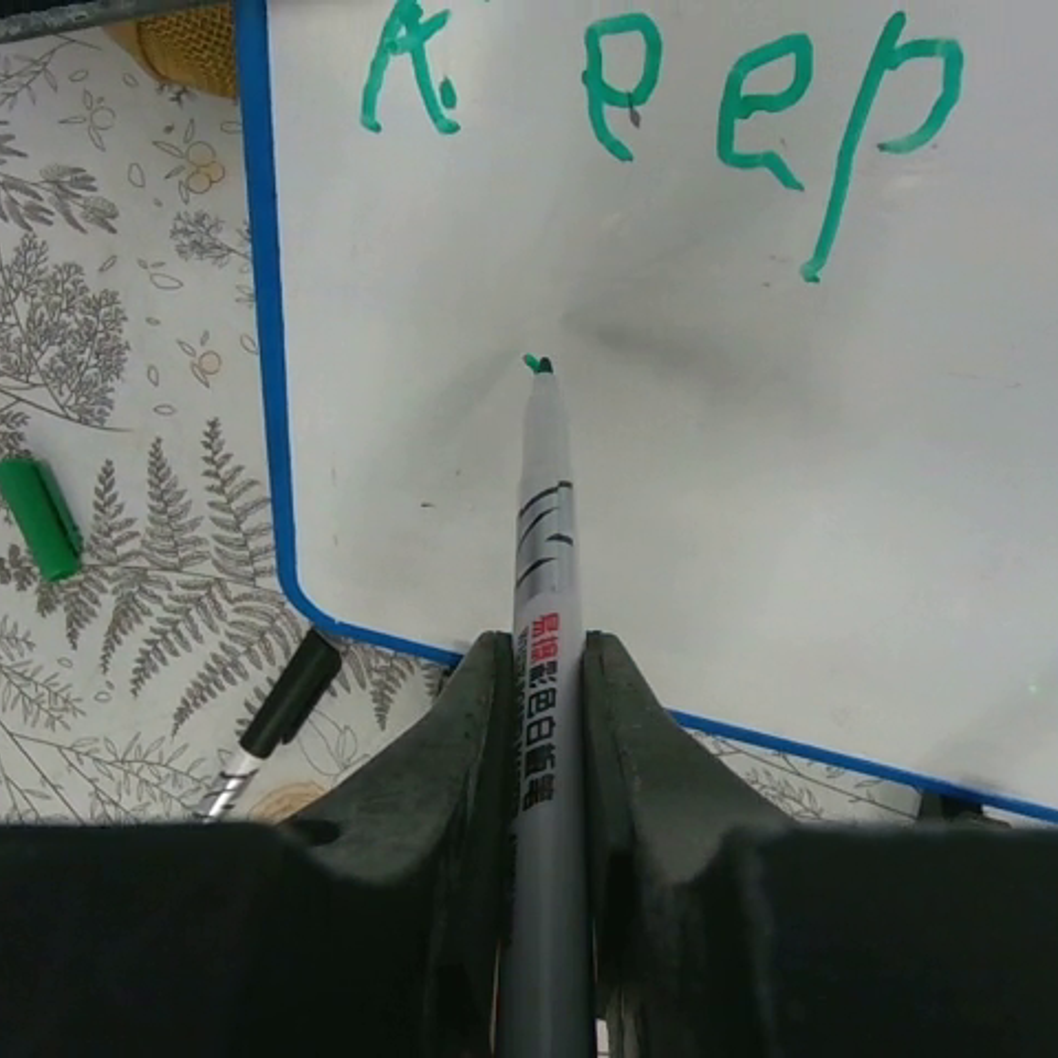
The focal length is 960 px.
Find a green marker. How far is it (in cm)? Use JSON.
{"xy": [20, 474], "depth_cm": 30.2}
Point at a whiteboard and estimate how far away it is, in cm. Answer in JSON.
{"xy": [1048, 567], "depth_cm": 21.3}
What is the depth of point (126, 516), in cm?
31.0
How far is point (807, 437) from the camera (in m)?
0.203
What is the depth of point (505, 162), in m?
0.177
